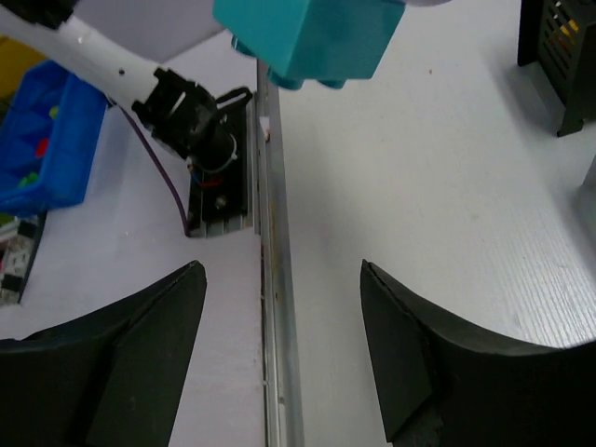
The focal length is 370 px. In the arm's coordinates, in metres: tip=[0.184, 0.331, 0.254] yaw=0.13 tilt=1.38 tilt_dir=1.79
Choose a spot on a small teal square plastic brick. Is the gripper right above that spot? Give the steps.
Small teal square plastic brick: at (331, 42)
Where the gripper would land: (398, 350)
Gap right in the picture: about 0.050 m, after correcting for the viewing angle (in raw pixels, the point is left of the landing spot)
Gap up in the picture: about 0.018 m
Picture right, in the arm's axes = (cos(yaw), sin(yaw)) = (cos(0.13), sin(0.13)) = (0.992, 0.130)
Picture up, in the arm's axes = (-sin(yaw), cos(yaw)) = (-0.130, 0.992)
Move = gap right * picture right + gap up * picture up = 0.050 * (0.992, 0.130) + 0.018 * (-0.130, 0.992) = (0.047, 0.024) m
Goal = tip + move = (0.184, 0.331) + (0.047, 0.024) = (0.231, 0.355) m
Length of the move = sqrt(0.047^2 + 0.024^2) = 0.053 m
Lined up (within 0.02 m)? 0.053 >= 0.02, so no
